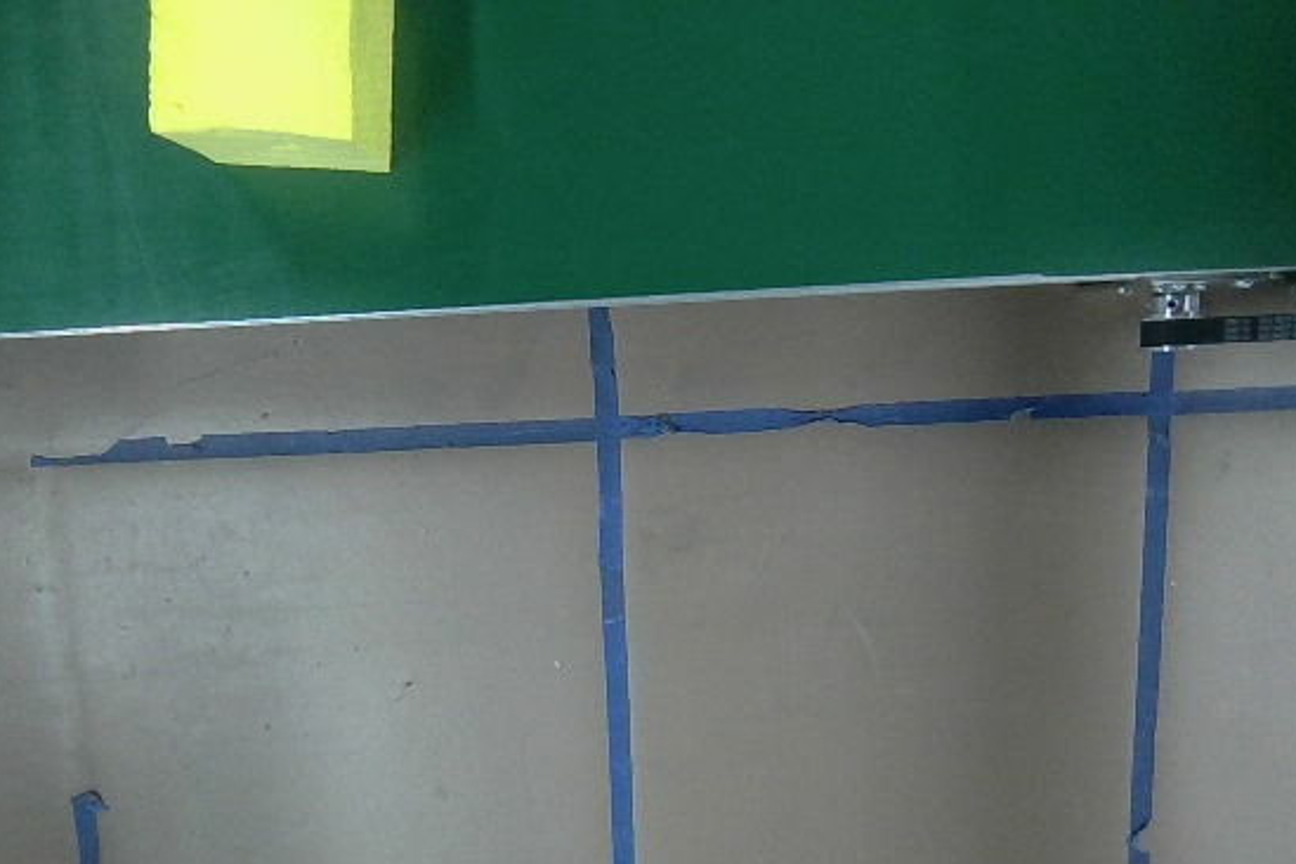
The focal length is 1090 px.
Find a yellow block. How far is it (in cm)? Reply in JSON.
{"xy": [272, 86], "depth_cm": 33.9}
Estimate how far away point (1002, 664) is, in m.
0.493
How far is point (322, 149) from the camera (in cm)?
35.8
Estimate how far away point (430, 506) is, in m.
0.480
